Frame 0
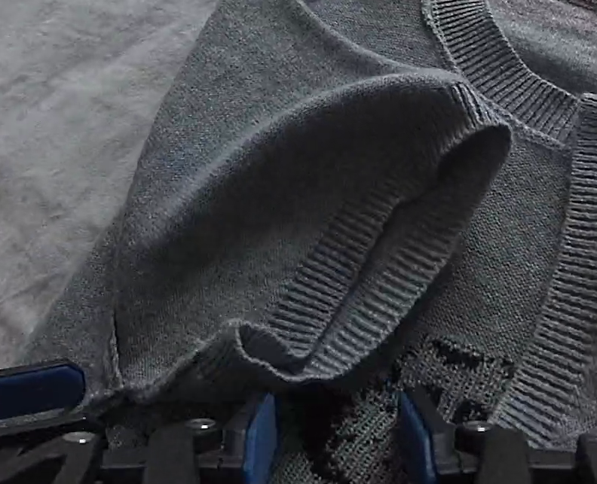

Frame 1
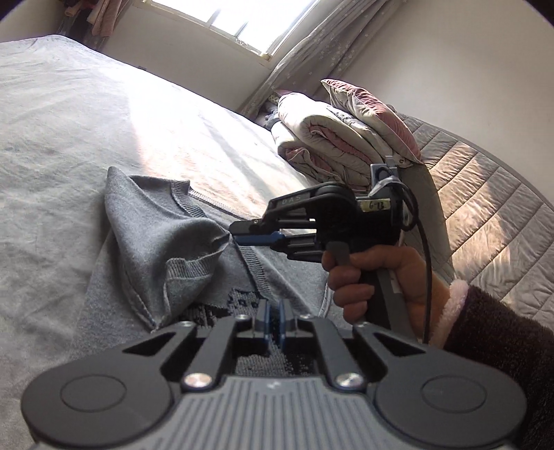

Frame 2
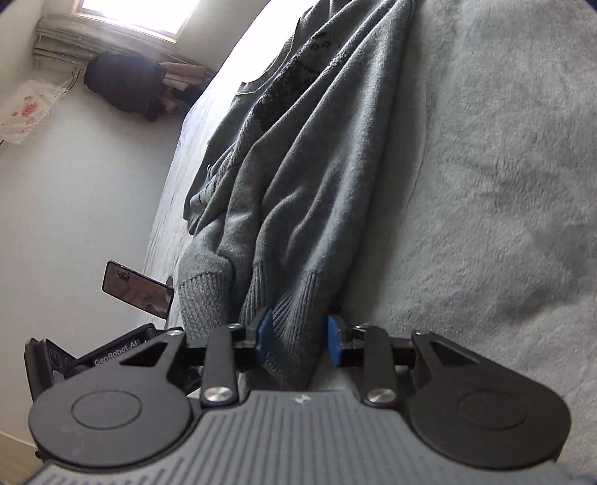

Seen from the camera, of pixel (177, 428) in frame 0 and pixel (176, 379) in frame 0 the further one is pixel (176, 379) in frame 0.
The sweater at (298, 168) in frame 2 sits 0.182 m from the camera.
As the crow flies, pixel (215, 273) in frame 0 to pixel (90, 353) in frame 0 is 0.063 m.
